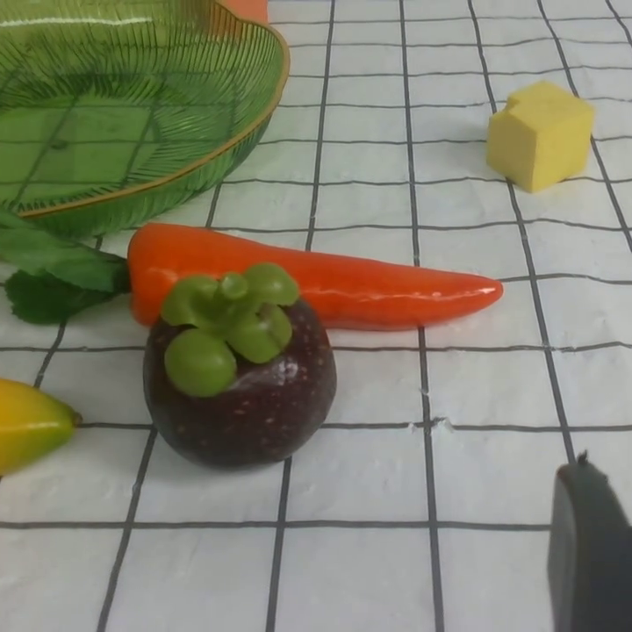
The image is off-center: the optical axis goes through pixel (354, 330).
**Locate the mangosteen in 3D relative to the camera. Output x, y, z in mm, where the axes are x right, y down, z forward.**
(-36, 9, 247)

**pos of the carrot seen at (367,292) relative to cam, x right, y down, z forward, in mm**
(5, -15, 318)

